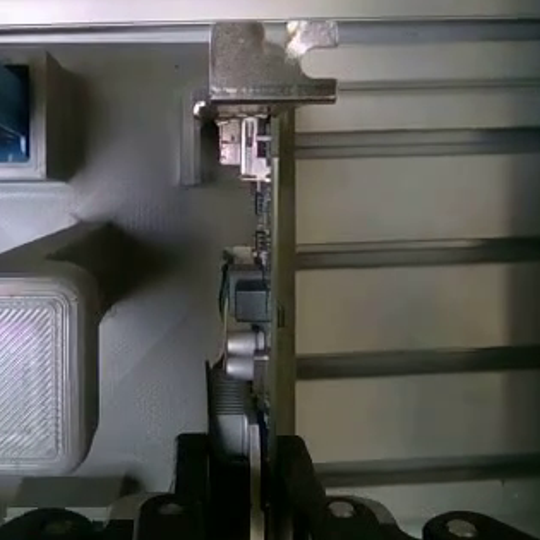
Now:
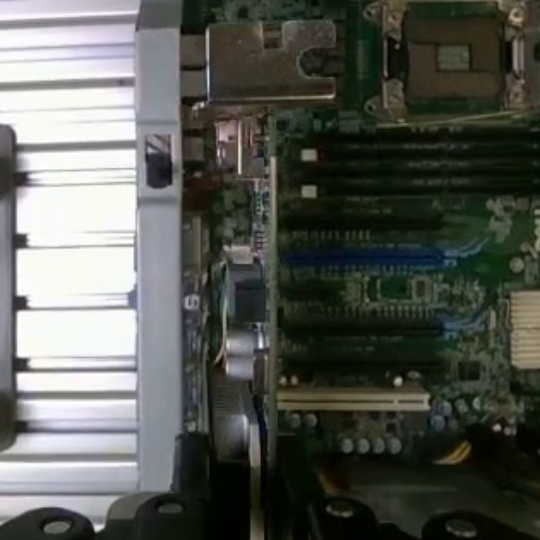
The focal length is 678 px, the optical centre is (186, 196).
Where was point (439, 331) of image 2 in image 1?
out of view
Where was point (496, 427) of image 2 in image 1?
out of view
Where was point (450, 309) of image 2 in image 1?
out of view
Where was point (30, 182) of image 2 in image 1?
[322, 154]
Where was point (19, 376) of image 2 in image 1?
hidden
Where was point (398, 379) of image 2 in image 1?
out of view
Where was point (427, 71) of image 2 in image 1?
out of view
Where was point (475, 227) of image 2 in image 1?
out of view
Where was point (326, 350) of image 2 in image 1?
out of view
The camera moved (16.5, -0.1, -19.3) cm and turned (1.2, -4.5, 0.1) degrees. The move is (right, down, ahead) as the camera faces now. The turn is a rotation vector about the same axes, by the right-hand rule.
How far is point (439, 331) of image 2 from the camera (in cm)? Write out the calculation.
Match in image 1: out of view, so can't triangulate
Depth by eye ≈ 38.8 cm
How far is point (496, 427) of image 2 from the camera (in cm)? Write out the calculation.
Match in image 1: out of view, so can't triangulate
Depth by eye ≈ 37.8 cm
